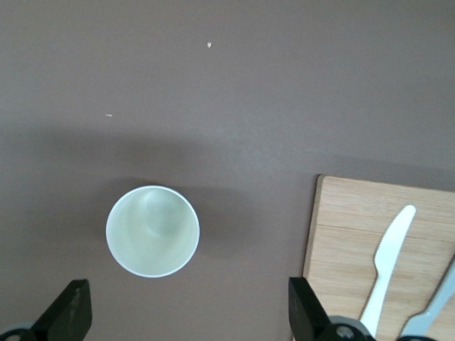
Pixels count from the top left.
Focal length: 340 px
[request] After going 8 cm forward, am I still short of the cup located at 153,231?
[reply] yep
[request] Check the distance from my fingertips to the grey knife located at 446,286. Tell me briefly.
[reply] From the fingertips, the distance to the grey knife located at 446,286 comes to 33.0 cm.
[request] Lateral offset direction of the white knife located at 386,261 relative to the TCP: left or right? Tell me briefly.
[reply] Relative to the end effector, the white knife located at 386,261 falls on the right.
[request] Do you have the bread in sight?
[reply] nope
